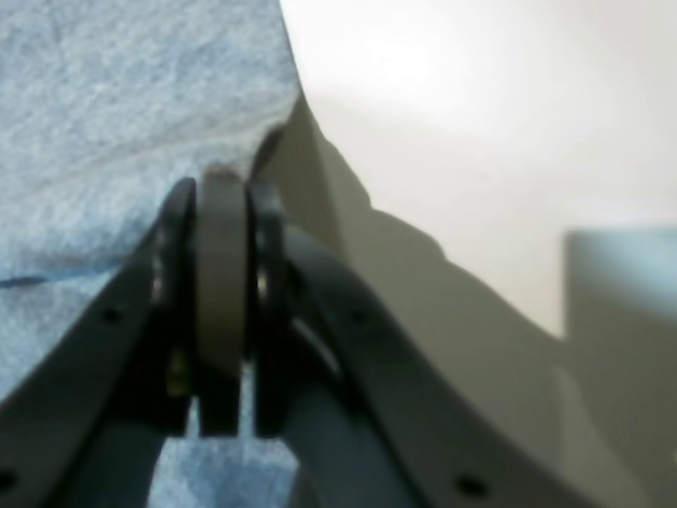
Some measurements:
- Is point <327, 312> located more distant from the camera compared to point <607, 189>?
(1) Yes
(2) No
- 2
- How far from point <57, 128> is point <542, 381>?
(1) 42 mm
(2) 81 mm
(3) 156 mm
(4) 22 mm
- 3
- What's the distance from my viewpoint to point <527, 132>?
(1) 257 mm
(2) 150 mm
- 2
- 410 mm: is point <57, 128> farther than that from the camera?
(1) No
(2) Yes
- 1
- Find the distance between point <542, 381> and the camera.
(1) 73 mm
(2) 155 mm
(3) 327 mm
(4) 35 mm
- 2
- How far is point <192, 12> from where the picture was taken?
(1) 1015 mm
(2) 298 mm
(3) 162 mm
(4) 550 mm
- 3
